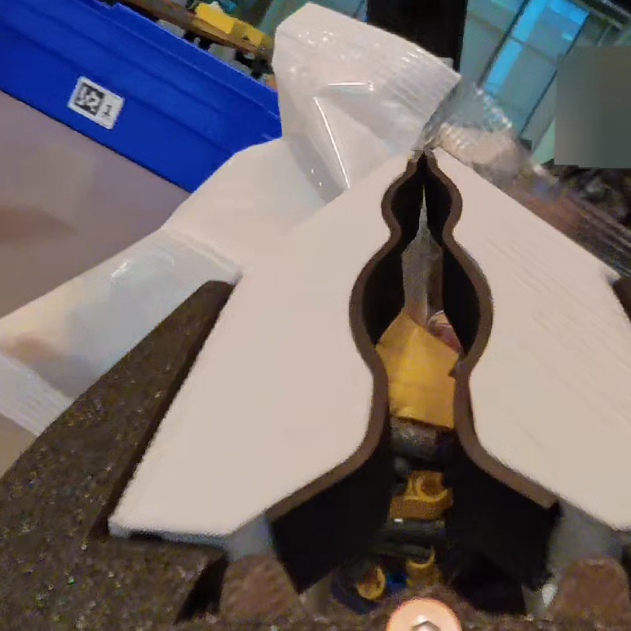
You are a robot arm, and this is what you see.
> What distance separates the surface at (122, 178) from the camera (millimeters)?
559 millimeters
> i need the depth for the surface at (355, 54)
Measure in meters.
0.145 meters
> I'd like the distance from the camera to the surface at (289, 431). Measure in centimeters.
7.7 centimeters
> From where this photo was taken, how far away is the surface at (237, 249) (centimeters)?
15.3 centimeters
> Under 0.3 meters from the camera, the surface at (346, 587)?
Yes
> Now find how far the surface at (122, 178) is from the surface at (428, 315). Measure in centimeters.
46.3 centimeters
